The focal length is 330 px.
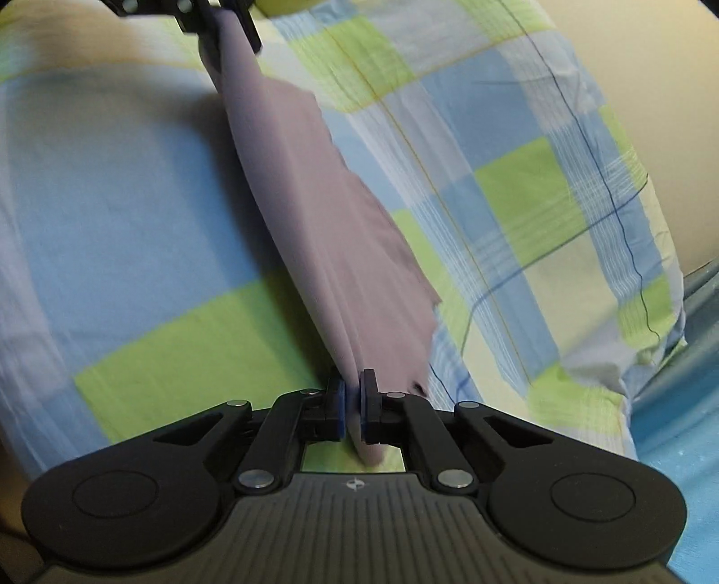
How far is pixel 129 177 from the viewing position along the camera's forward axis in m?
0.12

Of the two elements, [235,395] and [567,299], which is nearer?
[235,395]

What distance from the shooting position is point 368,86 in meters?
0.44

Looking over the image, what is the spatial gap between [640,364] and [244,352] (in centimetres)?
68.3

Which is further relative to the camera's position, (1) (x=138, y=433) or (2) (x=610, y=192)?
(2) (x=610, y=192)

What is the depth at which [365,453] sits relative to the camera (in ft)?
0.49

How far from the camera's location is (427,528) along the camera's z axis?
44 mm

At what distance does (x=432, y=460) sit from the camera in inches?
2.48

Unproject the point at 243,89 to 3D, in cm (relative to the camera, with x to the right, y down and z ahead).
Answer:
(-5.5, -10.4, 12.9)

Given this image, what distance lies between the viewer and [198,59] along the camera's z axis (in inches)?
7.54

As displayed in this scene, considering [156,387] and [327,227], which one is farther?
[327,227]

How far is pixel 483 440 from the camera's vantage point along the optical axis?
0.07 meters

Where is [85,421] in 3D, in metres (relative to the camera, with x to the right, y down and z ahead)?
(-0.092, 0.039, 0.080)

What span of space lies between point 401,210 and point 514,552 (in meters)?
0.42

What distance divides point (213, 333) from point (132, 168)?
0.299 ft

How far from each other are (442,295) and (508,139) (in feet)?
0.95

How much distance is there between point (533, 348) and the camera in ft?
1.68
